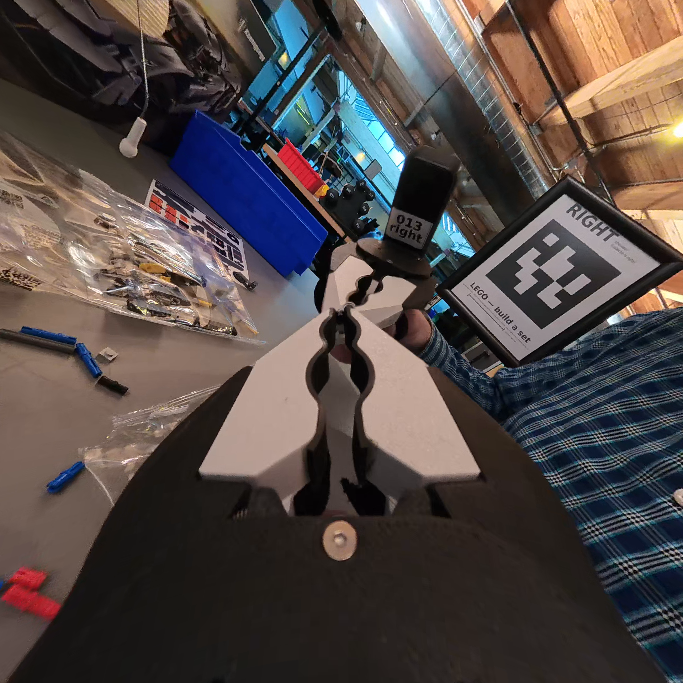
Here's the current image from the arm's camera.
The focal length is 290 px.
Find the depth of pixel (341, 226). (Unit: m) approx. 1.759 metres
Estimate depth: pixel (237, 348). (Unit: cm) approx. 30.6 centimetres
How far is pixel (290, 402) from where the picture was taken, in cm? approx. 8.2 centimetres
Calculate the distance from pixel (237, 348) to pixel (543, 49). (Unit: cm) approx. 467.0 centimetres
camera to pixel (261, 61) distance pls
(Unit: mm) approx. 498 millimetres
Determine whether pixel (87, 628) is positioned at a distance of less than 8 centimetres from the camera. yes
